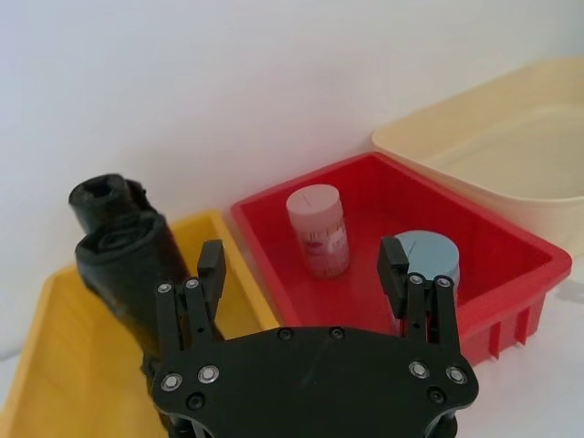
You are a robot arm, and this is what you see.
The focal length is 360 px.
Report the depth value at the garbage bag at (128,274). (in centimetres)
17.5 cm
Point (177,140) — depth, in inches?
14.0 in
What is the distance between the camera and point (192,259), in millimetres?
398 mm
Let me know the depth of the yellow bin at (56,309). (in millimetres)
331 mm
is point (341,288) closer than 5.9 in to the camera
no
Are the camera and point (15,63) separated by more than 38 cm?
no
